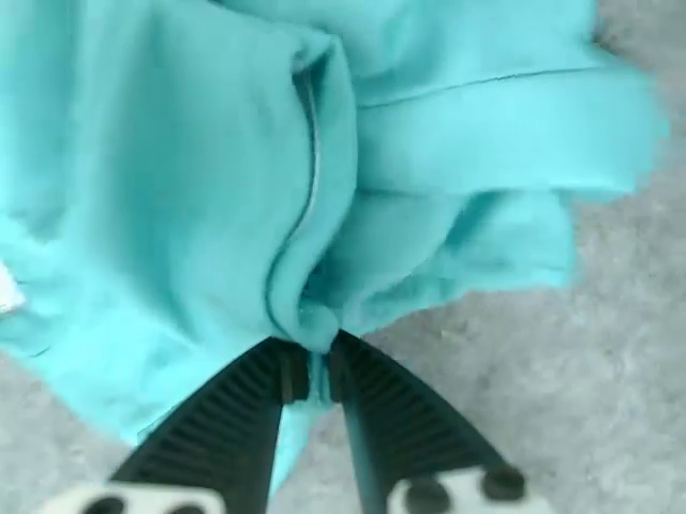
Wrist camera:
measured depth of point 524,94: 115 millimeters
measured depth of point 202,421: 94 millimeters
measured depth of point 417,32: 119 millimeters
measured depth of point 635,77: 115 millimeters
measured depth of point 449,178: 125 millimeters
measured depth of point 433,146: 123 millimeters
